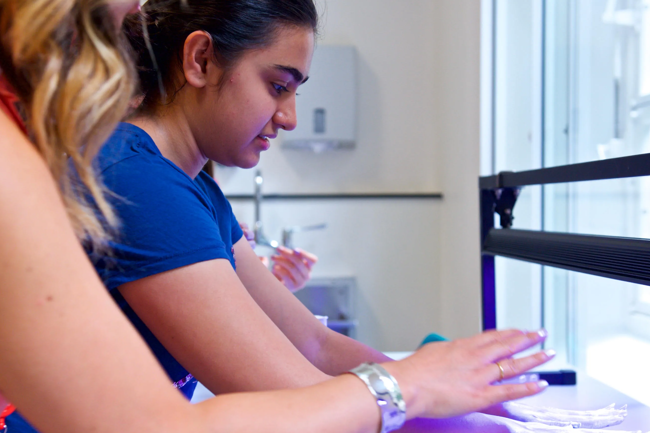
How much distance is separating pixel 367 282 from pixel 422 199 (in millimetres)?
464

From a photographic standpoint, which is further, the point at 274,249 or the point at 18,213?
the point at 274,249

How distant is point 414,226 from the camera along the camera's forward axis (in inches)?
115

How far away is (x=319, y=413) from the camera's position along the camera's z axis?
0.48 metres

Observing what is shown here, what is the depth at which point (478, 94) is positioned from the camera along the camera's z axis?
7.83 ft

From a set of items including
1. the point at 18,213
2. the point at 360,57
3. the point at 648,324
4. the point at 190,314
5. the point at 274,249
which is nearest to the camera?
the point at 18,213

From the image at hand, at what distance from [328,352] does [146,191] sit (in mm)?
541

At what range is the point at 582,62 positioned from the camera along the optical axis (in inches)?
80.0

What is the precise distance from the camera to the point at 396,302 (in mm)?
2918

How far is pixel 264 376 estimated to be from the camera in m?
0.65

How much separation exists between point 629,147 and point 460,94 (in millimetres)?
907

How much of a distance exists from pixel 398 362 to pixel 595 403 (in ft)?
2.62

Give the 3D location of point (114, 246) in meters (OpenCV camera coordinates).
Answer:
(-0.22, 0.03, 0.65)

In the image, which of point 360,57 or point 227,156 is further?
point 360,57

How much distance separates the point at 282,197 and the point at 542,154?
1182 mm

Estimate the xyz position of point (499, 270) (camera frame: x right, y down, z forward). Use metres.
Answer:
(0.65, 0.20, 2.32)

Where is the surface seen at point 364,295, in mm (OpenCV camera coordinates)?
(185, 368, 2908)

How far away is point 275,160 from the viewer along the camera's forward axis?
2.93 metres

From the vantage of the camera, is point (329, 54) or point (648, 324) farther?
point (329, 54)

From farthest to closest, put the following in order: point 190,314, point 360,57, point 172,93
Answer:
point 360,57
point 172,93
point 190,314

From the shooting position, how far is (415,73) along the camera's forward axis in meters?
3.00

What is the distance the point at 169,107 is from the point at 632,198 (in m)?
1.49

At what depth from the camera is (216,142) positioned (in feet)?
2.87
